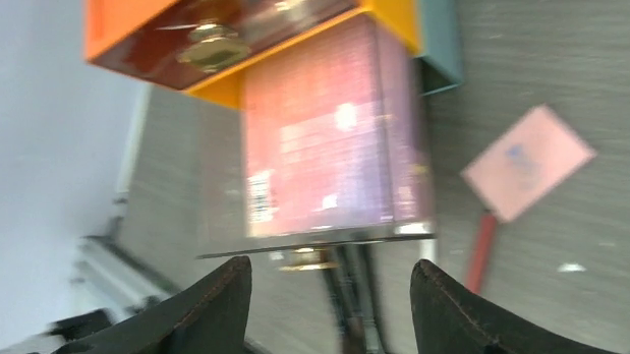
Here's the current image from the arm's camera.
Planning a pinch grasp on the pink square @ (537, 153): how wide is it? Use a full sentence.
For the pink square @ (537, 153), the width is 52 mm.

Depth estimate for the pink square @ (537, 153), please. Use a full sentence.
Measured from the camera, the pink square @ (537, 153) is 309 mm away.

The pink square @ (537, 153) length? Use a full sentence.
Along its longest axis, the pink square @ (537, 153) measures 76 mm.

